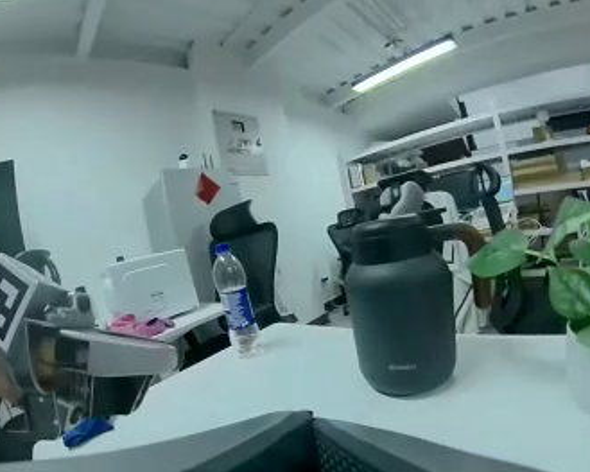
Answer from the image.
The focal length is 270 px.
camera to the surface at (560, 169) distance pls
Roughly is fine.

About 2.0 m.

Tell me how far into the scene the surface at (269, 223) sits, measured from the camera. Roughly is fine.

About 1.4 m.

Give the pixel coordinates of any cloth.

(88, 435)

